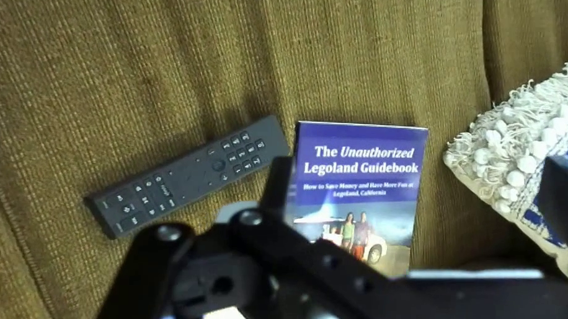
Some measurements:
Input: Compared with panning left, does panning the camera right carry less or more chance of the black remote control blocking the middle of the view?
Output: Less.
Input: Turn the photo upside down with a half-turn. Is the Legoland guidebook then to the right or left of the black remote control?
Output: Left.
